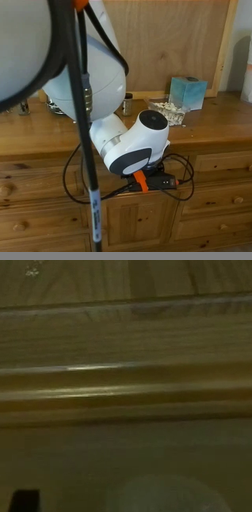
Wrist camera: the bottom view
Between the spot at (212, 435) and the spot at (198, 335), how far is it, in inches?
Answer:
3.2 inches
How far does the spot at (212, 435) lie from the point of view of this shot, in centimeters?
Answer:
Looks like 24.1 centimeters.
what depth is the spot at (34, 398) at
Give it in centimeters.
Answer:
Looks like 25.5 centimeters.
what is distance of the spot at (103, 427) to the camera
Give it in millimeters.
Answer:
About 248 millimeters from the camera.
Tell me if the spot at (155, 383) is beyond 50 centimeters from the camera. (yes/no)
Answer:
no
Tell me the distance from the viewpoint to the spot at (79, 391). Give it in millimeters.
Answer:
Maybe 256 millimeters.
